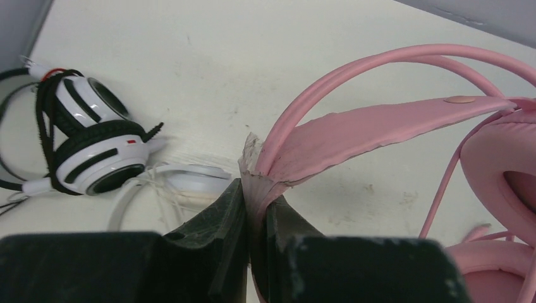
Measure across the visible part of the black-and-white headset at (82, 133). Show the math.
Real size ≈ 13.2 cm
Edges: (82, 75), (82, 194)
Apparent size = 194 − 75 = 119 px
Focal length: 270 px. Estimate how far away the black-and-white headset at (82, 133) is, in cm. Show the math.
Distance from the camera = focal length × real size / apparent size = 270 × 13.2 / 119 = 29.9 cm
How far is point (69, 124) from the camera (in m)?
0.275
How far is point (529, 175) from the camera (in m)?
0.149
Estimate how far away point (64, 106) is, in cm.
27.6
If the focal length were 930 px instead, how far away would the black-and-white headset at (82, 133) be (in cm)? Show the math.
Distance from the camera = focal length × real size / apparent size = 930 × 13.2 / 119 = 103.2 cm
